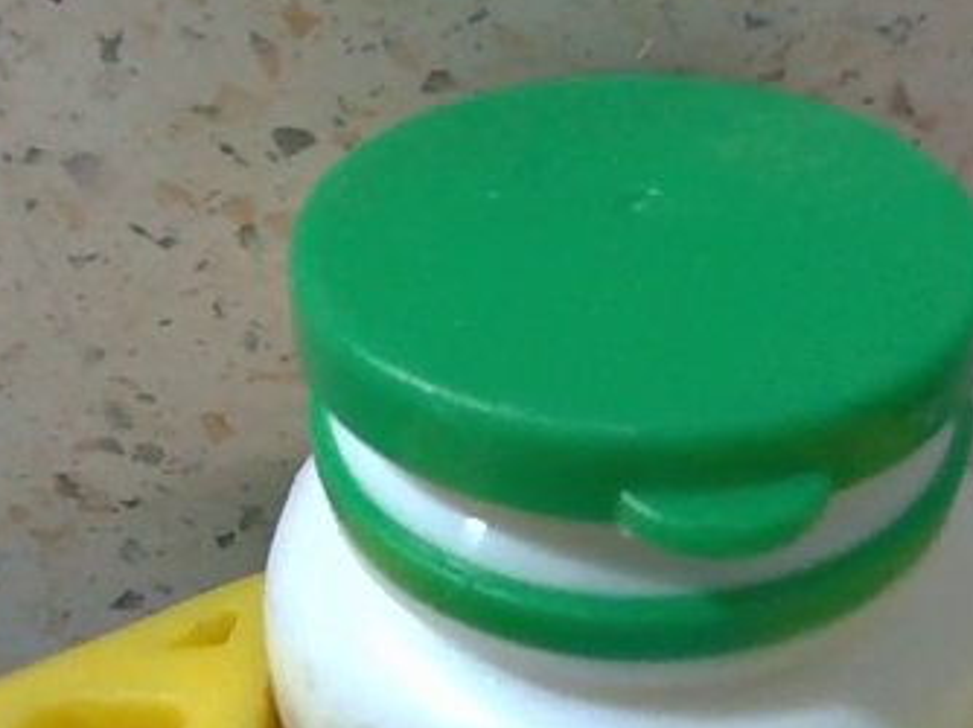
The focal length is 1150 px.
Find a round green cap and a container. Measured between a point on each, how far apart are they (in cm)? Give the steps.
Round green cap: pixel (665, 307), depth ~ 5.9 cm
Container: pixel (639, 604), depth ~ 5.8 cm
Offset in the image plane ~ 1.5 cm
Depth offset = 5.9 - 5.8 = 0.1 cm
Distance = sqrt(offset in the image plane**2 + depth offset**2) = sqrt(1.5**2 + 0.1**2) = 1.5 cm
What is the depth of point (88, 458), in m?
0.10
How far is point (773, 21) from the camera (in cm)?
8.4
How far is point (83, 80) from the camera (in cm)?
8.1
